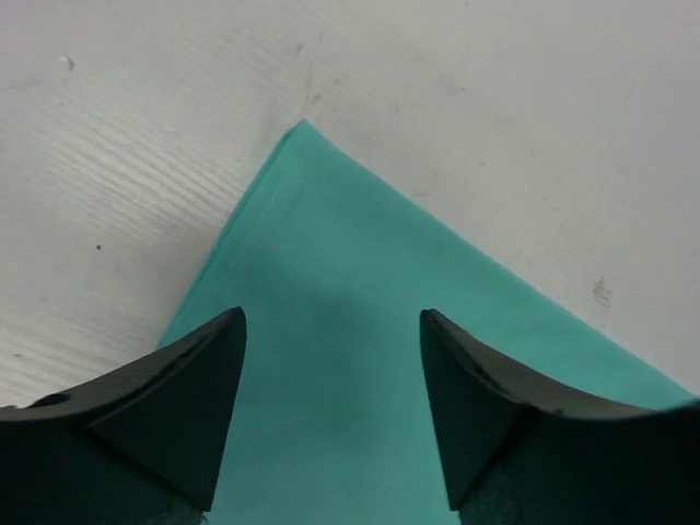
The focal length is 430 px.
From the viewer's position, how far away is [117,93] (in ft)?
0.545

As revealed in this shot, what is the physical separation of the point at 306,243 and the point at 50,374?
113 millimetres

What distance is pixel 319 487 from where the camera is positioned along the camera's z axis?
0.662ft

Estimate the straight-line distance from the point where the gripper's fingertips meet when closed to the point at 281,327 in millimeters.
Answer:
50

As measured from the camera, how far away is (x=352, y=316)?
0.202 m

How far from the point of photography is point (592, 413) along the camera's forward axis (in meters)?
0.061

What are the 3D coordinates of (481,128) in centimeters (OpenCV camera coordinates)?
(6.9, -7.1, 22.0)

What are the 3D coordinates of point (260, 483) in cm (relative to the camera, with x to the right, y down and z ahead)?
(-3.9, 9.7, 19.2)

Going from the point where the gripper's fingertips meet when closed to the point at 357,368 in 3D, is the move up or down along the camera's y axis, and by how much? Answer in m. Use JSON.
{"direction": "down", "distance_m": 0.031}

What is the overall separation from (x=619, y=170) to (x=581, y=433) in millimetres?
259

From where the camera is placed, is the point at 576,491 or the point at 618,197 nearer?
the point at 576,491

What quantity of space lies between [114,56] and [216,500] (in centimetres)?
18.8

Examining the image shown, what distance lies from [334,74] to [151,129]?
0.270 feet

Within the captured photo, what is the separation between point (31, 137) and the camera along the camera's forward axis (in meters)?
0.158

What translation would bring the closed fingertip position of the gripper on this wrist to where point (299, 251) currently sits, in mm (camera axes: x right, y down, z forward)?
(-17, -24, 43)

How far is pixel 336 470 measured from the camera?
20.4 cm

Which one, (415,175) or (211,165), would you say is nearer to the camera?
(211,165)

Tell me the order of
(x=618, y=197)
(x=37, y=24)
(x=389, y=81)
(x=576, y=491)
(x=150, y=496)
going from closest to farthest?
(x=576, y=491) < (x=150, y=496) < (x=37, y=24) < (x=389, y=81) < (x=618, y=197)

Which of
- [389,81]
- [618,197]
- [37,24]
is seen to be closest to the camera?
[37,24]

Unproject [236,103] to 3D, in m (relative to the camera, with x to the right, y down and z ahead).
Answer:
(-0.047, -0.069, 0.181)

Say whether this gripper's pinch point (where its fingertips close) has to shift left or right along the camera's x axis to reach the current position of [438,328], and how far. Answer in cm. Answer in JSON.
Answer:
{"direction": "right", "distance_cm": 3.1}

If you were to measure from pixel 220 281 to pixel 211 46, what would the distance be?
3.84 inches

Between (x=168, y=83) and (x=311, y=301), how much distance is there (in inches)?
4.24

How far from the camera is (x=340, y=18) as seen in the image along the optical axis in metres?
0.193

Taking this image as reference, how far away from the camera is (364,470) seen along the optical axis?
209 millimetres

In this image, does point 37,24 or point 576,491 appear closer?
point 576,491

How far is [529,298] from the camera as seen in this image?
23.6 cm
